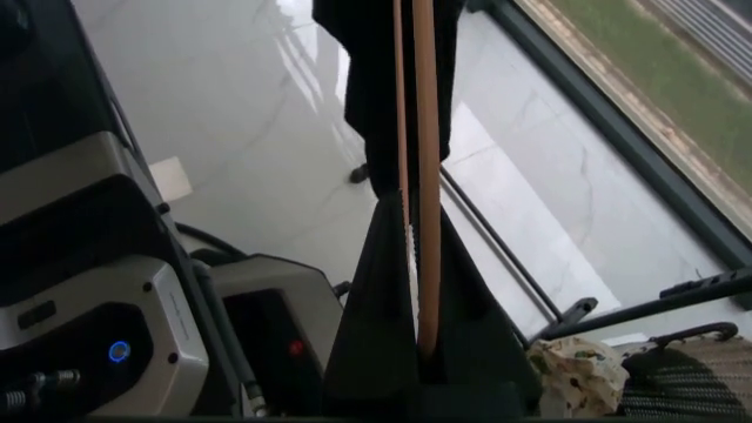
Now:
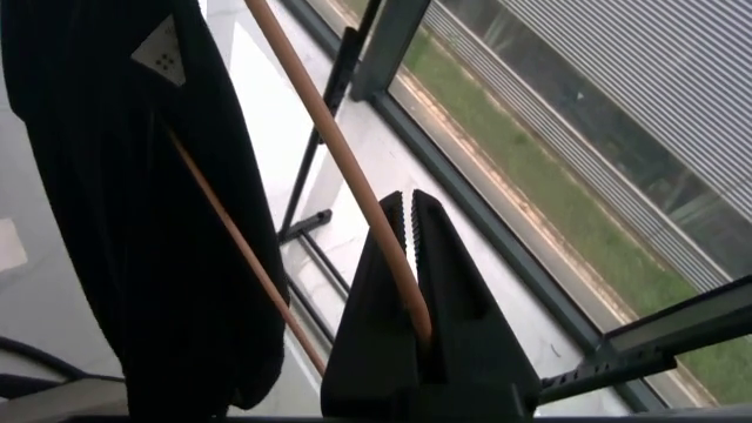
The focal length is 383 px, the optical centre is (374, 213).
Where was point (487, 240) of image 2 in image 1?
[625, 160]
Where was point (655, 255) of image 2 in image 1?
out of view
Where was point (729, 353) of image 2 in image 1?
out of view
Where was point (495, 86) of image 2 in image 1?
out of view
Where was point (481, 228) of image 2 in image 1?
[615, 150]
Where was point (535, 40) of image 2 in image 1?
out of view
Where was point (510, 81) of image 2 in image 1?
out of view
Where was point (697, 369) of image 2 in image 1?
out of view
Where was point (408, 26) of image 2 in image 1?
out of view
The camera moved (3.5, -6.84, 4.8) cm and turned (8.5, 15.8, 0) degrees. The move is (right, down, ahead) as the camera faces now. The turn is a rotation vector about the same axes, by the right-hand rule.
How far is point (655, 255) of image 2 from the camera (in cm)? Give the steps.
Match in image 1: out of view, so can't triangulate
Depth ≈ 119.9 cm
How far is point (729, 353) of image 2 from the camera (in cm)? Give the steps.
Match in image 1: out of view, so can't triangulate
Depth ≈ 110.1 cm
